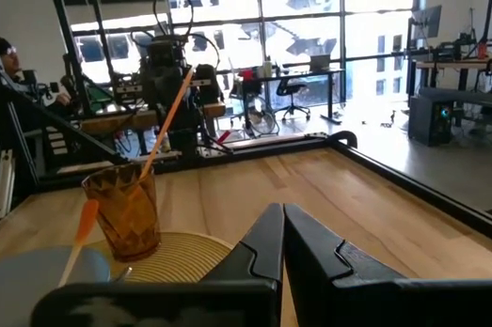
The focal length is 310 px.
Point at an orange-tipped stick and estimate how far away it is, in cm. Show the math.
Location: (92, 205)
Edge pixels: (70, 273), (93, 200)
Span in pixels = √((93 - 70)² + (273 - 200)²) = 77 px
Physical span ≈ 7.8 cm
Depth = focal length · physical span / span in pixels = 310 · 7.8 / 77 = 31.4 cm
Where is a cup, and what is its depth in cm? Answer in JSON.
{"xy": [123, 192], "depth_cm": 36.7}
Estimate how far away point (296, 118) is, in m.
4.510
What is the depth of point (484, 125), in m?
3.264
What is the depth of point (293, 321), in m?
0.295
